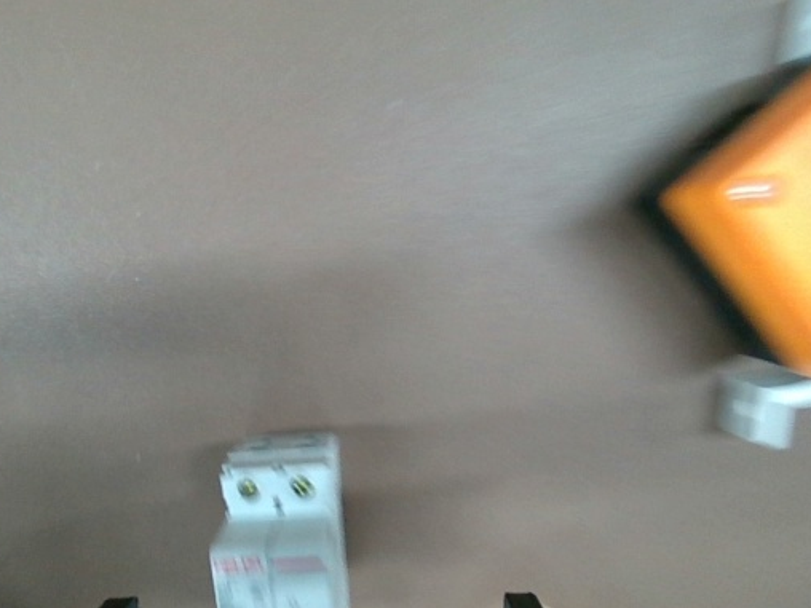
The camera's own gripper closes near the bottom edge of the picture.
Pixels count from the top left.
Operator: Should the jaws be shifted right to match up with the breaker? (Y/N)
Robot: N.
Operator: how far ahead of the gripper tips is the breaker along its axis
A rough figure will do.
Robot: 1 in.
